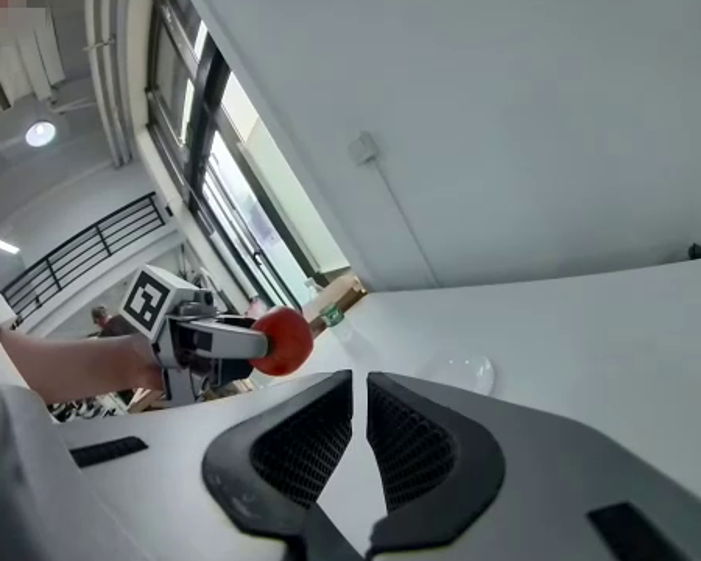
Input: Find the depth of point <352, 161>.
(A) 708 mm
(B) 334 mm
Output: A
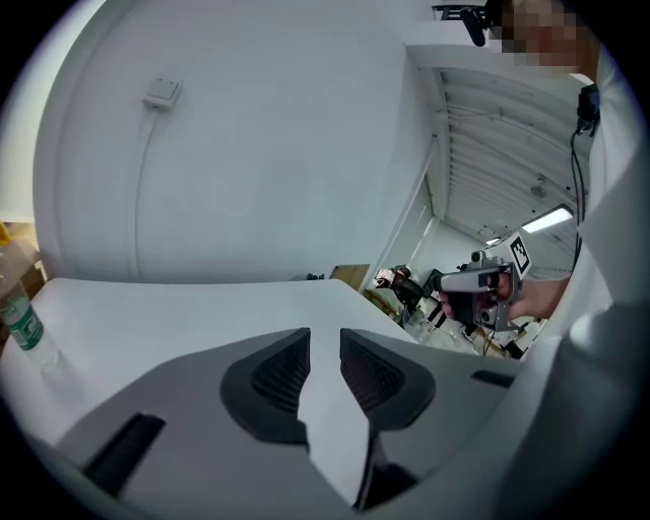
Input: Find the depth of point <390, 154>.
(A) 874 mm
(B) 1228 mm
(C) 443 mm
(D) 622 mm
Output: A
